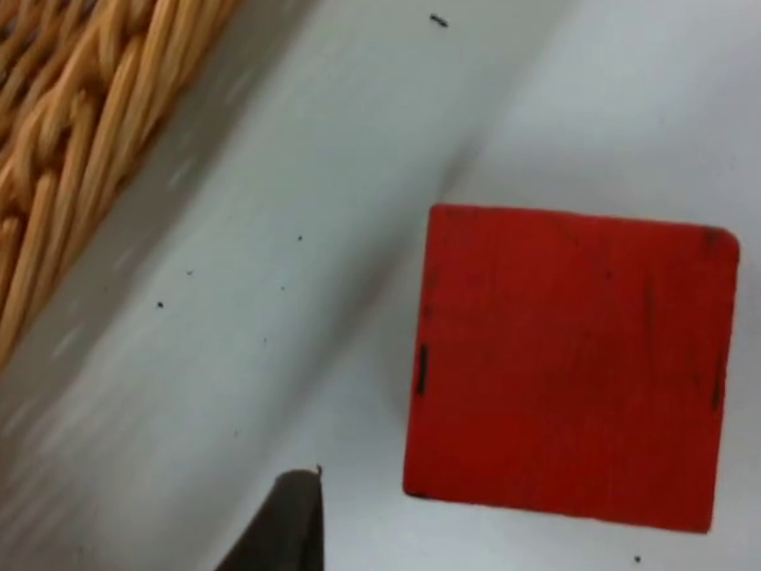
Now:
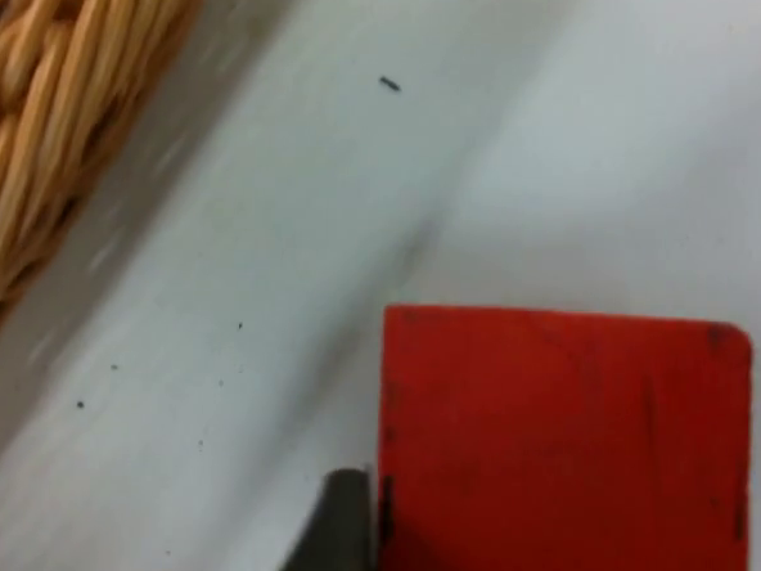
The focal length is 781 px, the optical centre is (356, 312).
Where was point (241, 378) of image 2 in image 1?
[299, 284]
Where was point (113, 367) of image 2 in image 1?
[188, 272]
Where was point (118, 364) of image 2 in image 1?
[193, 270]
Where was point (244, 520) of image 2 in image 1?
[301, 407]
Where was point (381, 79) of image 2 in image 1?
[431, 16]
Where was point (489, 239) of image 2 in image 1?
[523, 163]
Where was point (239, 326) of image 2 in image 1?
[299, 238]
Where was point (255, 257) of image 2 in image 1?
[313, 177]
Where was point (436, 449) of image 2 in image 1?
[474, 321]
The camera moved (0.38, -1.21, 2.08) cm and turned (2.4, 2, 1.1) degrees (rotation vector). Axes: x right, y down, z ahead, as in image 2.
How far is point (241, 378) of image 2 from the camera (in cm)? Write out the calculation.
Same point in image 1: (299, 284)
Lens distortion: small
Without the rotation = (299, 284) rotated by (-2.4, -2, -1.1) degrees = (271, 318)
Disparity in y = 318 - 378 = -60 px
Pixels from centre = 318 - 312 = 6 px
Depth = (focal length * move down - pixels from centre * move ahead) / disparity = (781 * (-1.21) - 6 * 2.08) / (-60) = (-945.01 - 12.48) / (-60) = -957.49 / (-60) = 16.0 cm
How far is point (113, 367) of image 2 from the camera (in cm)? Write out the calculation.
Same point in image 1: (188, 272)
Lens distortion: small
Without the rotation = (188, 272) rotated by (-2.4, -2, -1.1) degrees = (159, 308)
Disparity in y = 308 - 367 = -59 px
Pixels from centre = 308 - 312 = -4 px
Depth = (focal length * move down - pixels from centre * move ahead) / disparity = (781 * (-1.21) - (-4) * 2.08) / (-59) = (-945.01 - (-8.32)) / (-59) = -936.69 / (-59) = 15.9 cm
